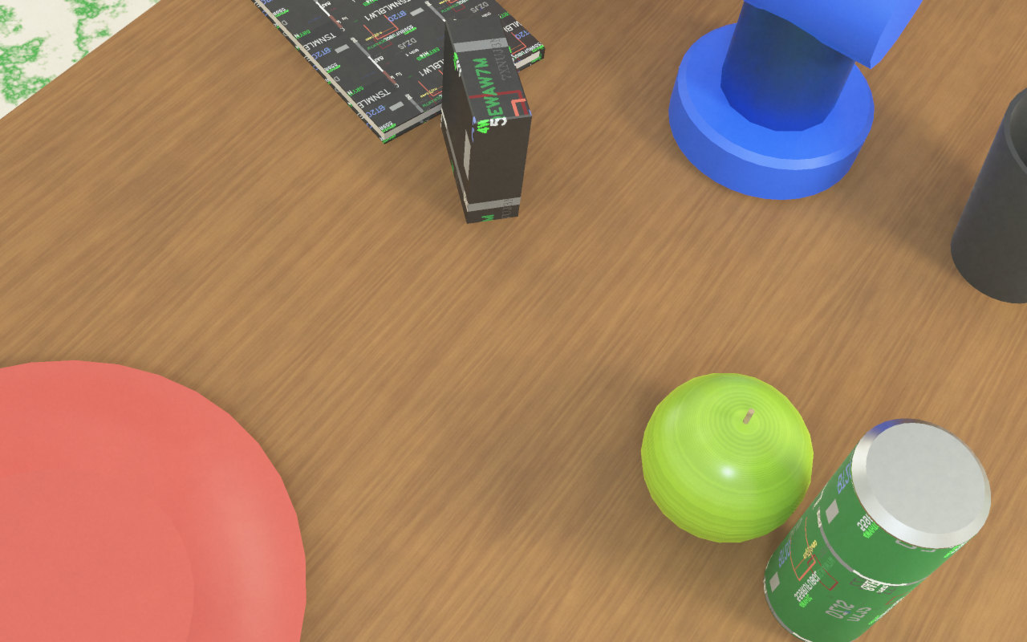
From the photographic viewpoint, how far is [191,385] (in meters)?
0.575

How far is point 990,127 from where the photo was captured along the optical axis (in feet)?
2.337

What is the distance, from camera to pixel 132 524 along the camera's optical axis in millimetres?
530

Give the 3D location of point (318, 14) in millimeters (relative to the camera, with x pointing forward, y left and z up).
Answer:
(703, 119, 187)

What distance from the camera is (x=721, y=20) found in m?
0.743

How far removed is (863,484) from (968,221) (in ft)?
0.852

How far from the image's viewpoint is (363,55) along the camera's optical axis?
68.8cm

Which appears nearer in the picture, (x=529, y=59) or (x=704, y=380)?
(x=704, y=380)

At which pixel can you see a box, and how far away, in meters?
(484, 118), 0.571 meters

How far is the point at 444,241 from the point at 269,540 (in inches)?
7.70

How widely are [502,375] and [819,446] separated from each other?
0.165 metres

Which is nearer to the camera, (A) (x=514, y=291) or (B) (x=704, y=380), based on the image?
(B) (x=704, y=380)

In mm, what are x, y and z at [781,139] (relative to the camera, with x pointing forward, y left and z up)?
(646, -150, 102)

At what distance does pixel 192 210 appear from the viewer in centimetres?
63.1

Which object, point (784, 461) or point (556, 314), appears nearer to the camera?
point (784, 461)

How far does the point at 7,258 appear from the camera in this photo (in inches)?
23.82

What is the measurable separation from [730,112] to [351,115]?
0.219 metres

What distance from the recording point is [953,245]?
0.654 metres
